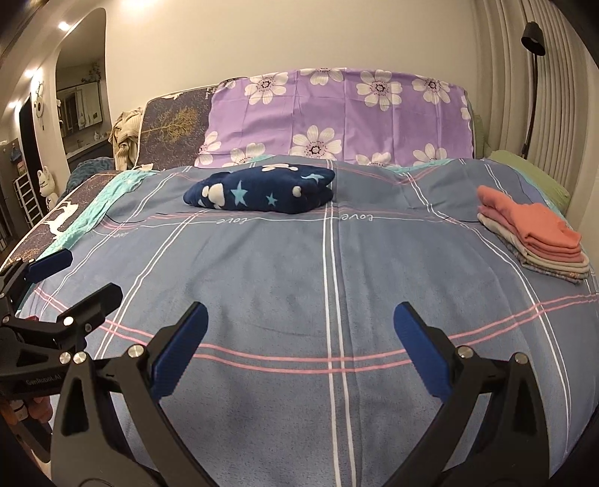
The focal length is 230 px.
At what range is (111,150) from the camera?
1.139 metres

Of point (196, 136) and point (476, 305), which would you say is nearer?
point (476, 305)

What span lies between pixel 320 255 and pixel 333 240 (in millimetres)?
44

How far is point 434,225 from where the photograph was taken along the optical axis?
15.94 inches

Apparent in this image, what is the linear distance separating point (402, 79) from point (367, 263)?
1.146 metres

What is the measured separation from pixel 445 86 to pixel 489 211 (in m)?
0.984

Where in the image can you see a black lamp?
(533, 39)

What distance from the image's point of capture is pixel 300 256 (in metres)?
0.351

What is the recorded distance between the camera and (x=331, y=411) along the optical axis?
165 mm

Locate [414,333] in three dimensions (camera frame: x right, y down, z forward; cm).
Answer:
(5.2, 4.3, 8.9)

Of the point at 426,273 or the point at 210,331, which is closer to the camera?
the point at 210,331

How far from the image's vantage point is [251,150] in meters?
1.036

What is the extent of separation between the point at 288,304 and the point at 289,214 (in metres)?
0.240

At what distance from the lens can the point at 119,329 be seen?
0.230 meters

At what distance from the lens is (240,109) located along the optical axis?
3.429ft

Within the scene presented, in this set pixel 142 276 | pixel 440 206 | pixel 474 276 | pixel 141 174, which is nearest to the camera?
pixel 474 276

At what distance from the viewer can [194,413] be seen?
0.156 metres

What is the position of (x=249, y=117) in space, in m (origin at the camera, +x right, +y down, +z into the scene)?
(-0.255, -0.610, 1.039)
